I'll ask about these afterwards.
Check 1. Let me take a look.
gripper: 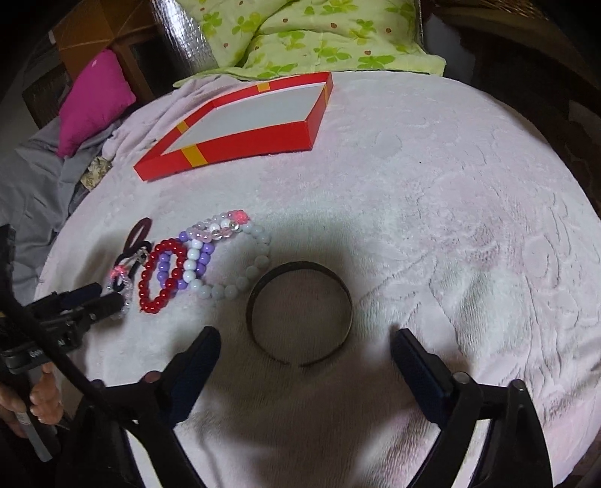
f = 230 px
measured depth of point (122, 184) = 31.5 cm
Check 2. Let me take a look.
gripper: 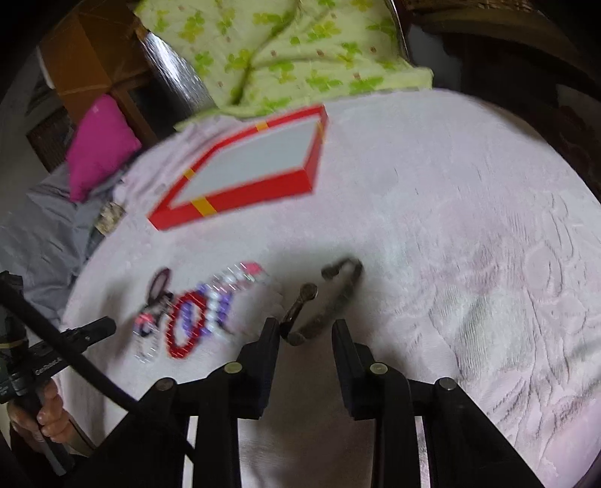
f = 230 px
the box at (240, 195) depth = 24.4 cm
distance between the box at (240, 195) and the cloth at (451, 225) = 21.5 cm
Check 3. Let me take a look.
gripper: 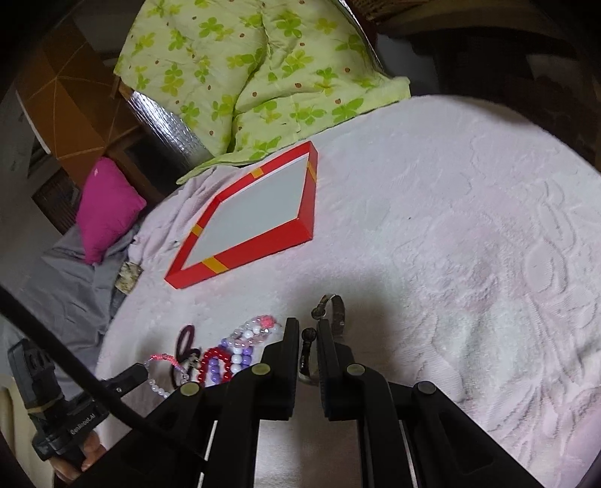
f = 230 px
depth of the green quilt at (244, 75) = 59.1 cm
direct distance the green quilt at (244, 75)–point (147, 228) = 62.8 cm
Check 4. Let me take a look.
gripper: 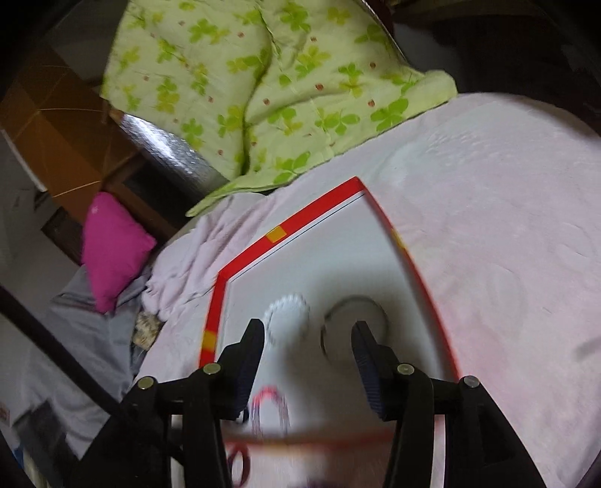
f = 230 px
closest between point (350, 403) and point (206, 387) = Point (206, 387)
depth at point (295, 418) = 16.8 cm
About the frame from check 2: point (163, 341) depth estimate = 19.1 cm
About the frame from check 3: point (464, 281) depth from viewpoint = 14.6 cm
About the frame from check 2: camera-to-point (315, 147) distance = 26.4 cm
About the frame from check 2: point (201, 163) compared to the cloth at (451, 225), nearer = The cloth at (451, 225)
